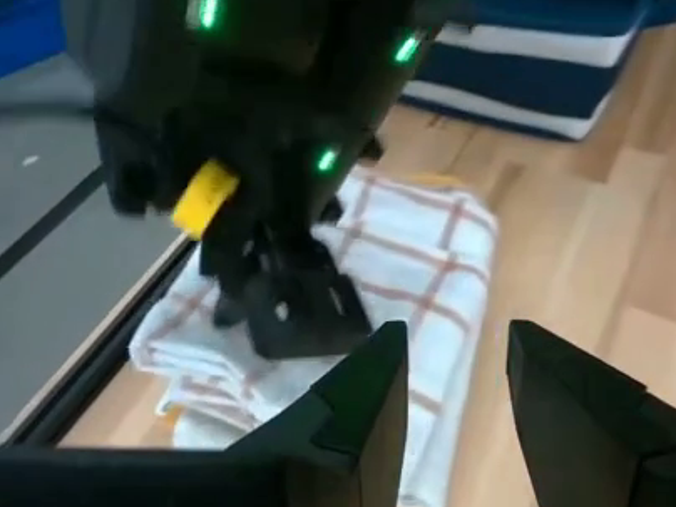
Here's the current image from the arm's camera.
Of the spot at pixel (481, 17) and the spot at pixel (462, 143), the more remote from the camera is the spot at pixel (462, 143).
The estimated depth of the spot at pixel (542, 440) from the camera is 8.1 centimeters.
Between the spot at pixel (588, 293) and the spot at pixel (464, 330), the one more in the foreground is the spot at pixel (464, 330).
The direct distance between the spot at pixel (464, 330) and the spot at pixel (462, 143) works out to 24.1 centimeters.
